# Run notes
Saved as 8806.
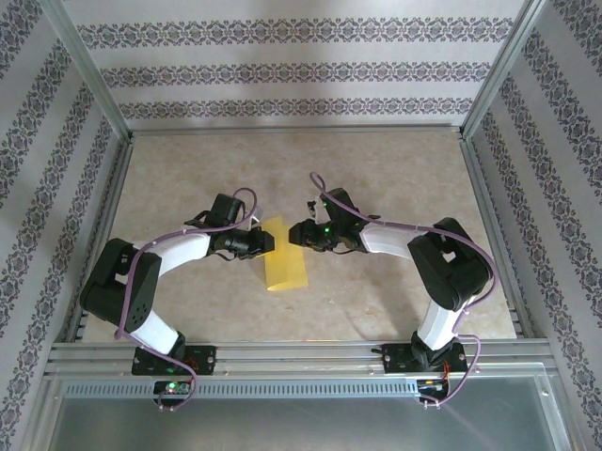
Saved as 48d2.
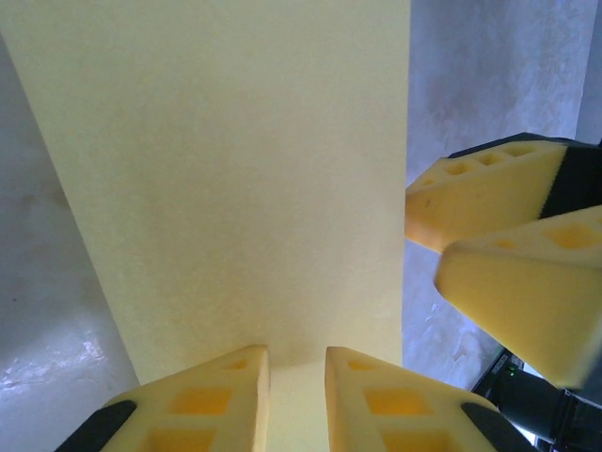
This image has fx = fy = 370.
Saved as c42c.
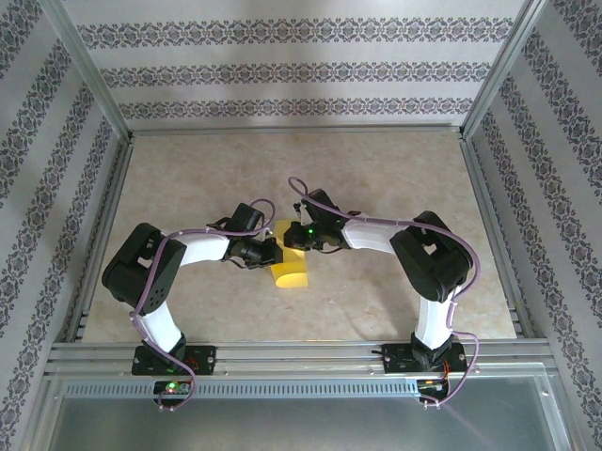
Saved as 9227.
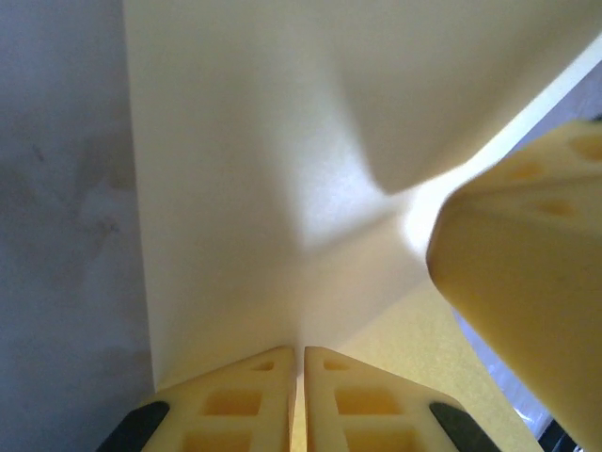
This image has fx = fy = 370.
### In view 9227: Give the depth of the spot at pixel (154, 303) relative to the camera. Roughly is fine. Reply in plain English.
Estimated at 68mm.

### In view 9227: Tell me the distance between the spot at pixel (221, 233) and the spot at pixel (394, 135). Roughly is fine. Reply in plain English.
I'd say 54mm.

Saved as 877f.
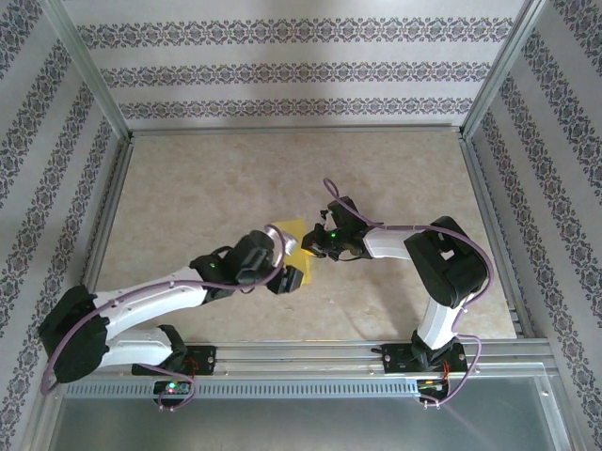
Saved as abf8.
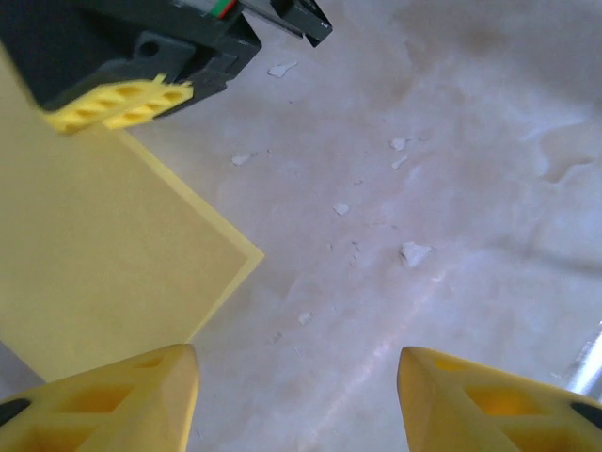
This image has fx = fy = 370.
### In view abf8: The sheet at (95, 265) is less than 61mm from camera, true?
No.

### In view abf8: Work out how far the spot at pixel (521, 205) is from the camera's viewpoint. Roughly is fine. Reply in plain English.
Looks like 197mm.

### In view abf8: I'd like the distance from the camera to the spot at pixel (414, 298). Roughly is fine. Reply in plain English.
Roughly 180mm from the viewpoint.

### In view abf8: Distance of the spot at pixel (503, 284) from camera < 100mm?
No.

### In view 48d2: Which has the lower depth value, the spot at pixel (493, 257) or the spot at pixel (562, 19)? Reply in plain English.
That's the spot at pixel (493, 257).

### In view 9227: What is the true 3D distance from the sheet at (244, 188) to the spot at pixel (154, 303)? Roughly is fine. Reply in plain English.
They're about 27mm apart.

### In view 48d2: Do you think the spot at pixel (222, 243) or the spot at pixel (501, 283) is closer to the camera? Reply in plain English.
I'd say the spot at pixel (501, 283).

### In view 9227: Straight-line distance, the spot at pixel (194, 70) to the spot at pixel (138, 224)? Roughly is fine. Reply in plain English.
Approximately 27mm.

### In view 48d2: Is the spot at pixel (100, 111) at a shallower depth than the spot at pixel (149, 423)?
No.

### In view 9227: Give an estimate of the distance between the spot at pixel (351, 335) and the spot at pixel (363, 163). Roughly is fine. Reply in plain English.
That's roughly 50mm.

